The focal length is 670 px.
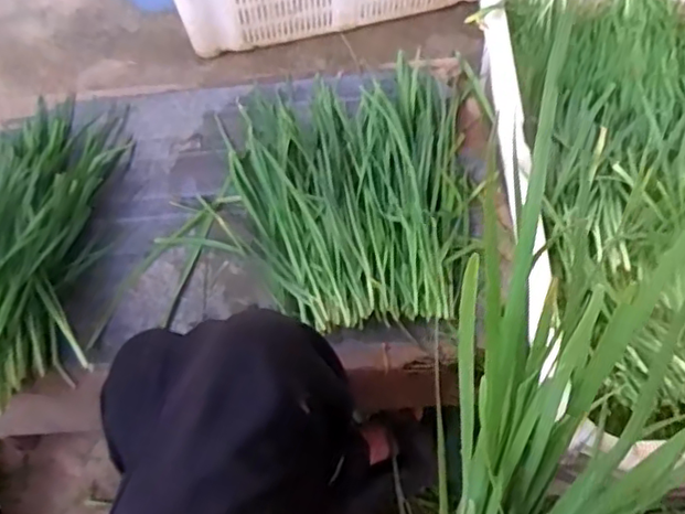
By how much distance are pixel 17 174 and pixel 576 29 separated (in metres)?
0.74

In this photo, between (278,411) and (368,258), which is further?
(368,258)

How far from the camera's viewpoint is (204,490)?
0.41 m

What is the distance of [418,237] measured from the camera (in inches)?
28.24

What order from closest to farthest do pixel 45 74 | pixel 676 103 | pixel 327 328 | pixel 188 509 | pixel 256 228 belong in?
pixel 188 509
pixel 327 328
pixel 256 228
pixel 676 103
pixel 45 74

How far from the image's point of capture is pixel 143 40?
1.44 m

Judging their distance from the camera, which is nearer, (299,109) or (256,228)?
(256,228)

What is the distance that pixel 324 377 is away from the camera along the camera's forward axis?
1.565ft

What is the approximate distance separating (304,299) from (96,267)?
0.25 m

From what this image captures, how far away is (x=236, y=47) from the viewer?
4.403 ft

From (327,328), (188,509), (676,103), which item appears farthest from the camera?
(676,103)

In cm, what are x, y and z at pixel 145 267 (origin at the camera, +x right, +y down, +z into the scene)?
(-22.3, 1.1, 75.5)

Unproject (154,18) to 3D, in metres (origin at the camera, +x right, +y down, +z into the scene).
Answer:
(-0.412, -0.525, 1.452)

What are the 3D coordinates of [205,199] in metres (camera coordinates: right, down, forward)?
(-0.164, -0.070, 0.801)

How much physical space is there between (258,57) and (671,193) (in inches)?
34.23

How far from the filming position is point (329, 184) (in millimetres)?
765

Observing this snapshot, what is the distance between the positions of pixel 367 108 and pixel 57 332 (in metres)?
0.45

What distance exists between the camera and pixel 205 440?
1.379 feet

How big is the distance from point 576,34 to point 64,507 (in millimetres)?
928

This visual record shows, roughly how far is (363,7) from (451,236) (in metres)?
0.75

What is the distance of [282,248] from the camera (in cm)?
73.5

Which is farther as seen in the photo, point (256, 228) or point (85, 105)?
point (85, 105)

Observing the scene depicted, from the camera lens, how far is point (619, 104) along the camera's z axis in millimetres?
849
